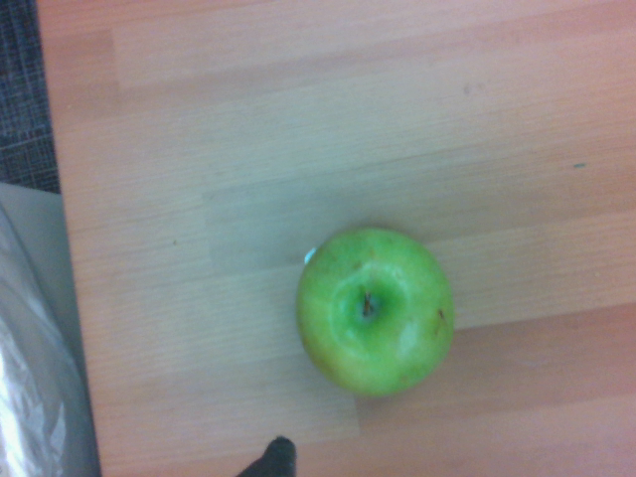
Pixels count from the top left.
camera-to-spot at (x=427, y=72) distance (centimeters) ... 29
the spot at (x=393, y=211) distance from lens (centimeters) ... 29
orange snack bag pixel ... not in frame
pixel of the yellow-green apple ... (x=376, y=308)
